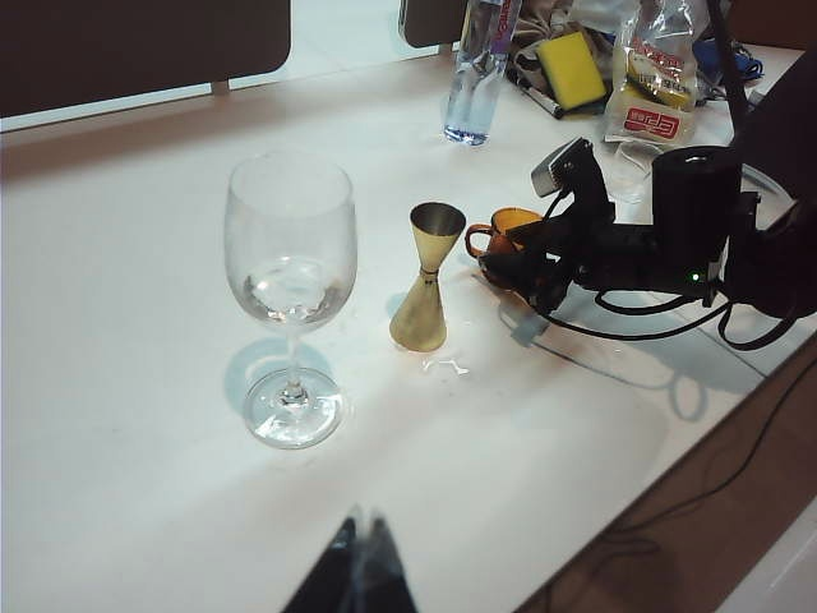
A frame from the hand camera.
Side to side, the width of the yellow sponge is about 7 cm.
